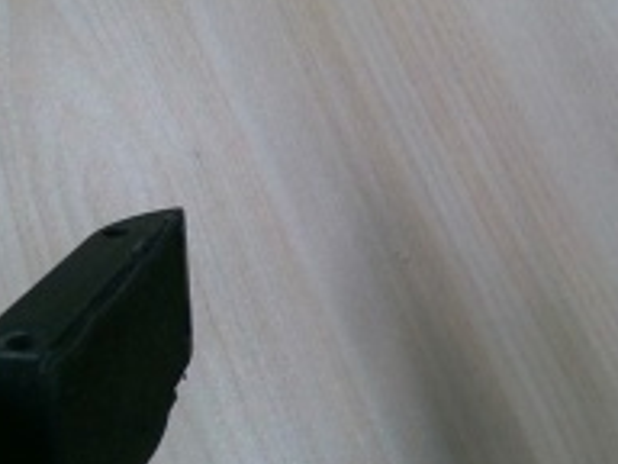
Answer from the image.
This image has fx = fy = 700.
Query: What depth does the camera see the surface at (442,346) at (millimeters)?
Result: It's roughly 146 mm from the lens.
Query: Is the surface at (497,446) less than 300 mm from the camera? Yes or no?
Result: yes
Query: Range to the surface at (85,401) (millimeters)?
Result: That's 72 mm.
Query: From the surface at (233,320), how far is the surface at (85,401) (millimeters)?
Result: Straight line: 86 mm.
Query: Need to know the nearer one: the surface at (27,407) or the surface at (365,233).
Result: The closer one is the surface at (27,407).
